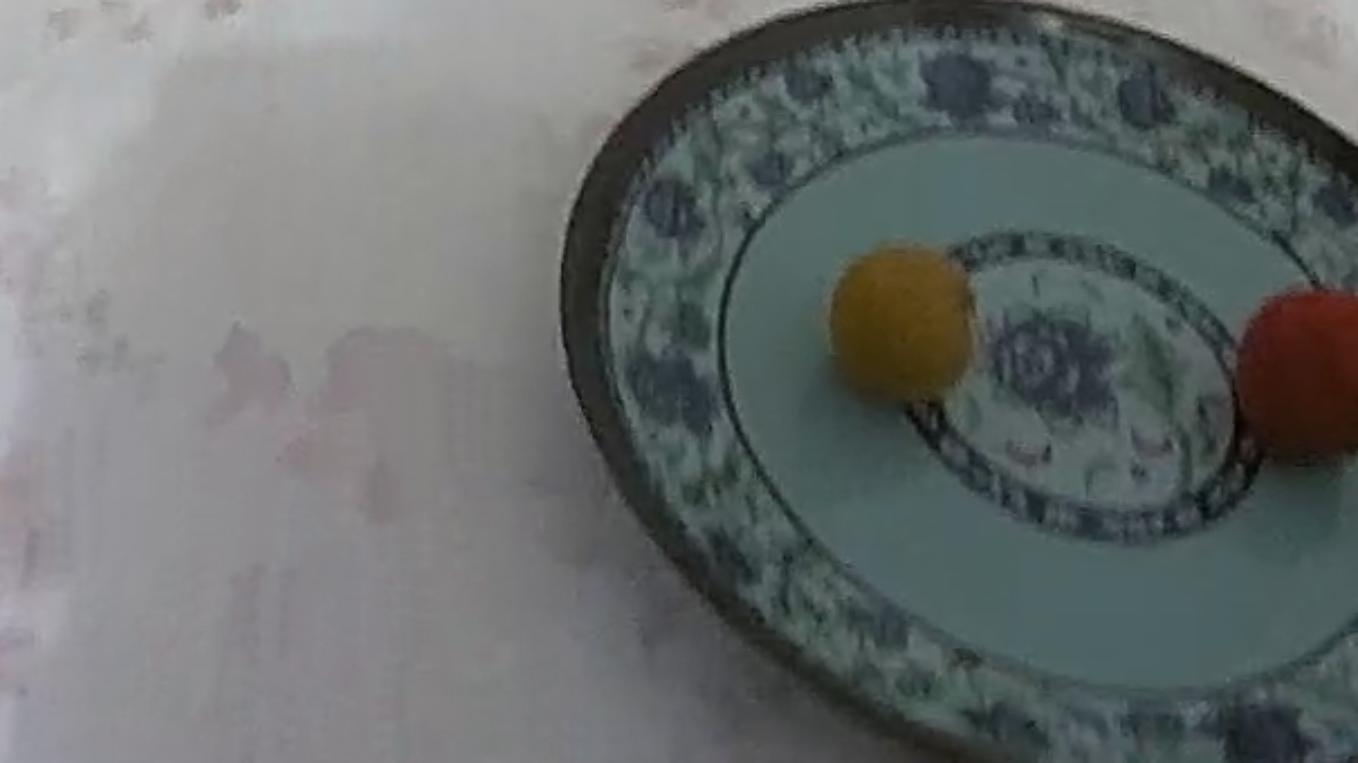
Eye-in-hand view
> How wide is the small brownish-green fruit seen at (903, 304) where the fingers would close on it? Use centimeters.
Maybe 2 cm.
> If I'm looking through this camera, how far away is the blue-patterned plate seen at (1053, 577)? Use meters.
Maybe 0.21 m.
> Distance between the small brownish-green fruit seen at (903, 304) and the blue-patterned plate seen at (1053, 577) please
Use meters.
Roughly 0.05 m.
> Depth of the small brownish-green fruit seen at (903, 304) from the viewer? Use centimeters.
Depth: 21 cm.
